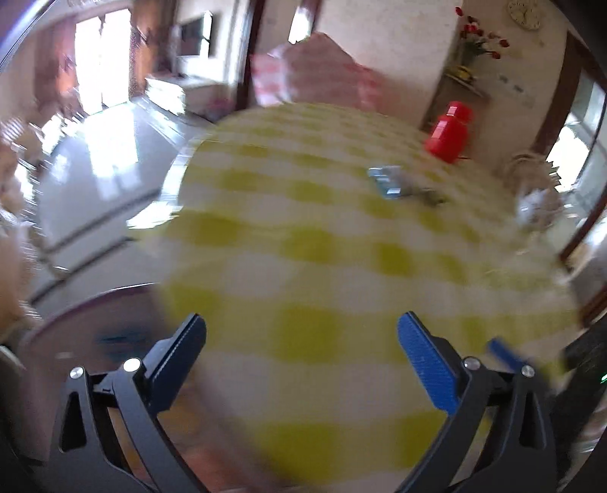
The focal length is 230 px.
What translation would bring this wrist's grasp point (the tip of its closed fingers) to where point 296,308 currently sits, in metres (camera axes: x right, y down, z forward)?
(-0.007, 0.022, 0.091)

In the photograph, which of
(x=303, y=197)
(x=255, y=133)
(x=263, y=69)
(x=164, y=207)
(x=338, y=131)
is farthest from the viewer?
(x=263, y=69)

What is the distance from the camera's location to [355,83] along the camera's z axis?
1131 millimetres

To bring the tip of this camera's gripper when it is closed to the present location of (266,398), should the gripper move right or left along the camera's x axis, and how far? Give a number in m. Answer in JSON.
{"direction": "left", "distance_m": 0.030}

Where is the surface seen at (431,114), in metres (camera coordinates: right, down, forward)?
(0.805, -0.846, 1.118)

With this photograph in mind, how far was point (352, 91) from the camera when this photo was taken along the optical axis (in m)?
1.120

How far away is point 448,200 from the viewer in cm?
47.8

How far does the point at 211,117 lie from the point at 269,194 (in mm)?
2884

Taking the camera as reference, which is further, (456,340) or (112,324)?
(456,340)

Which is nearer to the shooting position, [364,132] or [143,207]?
[364,132]

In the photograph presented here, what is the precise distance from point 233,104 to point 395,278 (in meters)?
2.858

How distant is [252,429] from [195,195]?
0.961 feet

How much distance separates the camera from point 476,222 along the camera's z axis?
0.449 m

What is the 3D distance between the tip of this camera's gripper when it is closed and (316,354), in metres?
0.089

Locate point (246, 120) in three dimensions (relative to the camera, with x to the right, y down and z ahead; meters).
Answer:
(-0.150, -0.342, 0.534)

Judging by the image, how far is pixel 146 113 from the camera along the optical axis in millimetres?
2479

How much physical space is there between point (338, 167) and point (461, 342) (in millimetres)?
373

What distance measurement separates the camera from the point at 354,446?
0.464ft

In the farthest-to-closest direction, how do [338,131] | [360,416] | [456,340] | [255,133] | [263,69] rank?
[263,69] > [338,131] > [255,133] > [456,340] > [360,416]

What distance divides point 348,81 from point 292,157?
1074 millimetres

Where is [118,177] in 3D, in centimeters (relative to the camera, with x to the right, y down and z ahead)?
(-159.3, -62.7, 147.1)

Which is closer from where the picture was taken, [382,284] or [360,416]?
[360,416]

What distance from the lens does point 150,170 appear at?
1594mm

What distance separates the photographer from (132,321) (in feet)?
0.677

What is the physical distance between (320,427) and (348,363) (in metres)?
0.066

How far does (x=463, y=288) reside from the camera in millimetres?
293

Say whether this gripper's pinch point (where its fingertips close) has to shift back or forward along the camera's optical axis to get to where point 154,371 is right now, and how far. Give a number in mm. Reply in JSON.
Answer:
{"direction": "back", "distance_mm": 70}
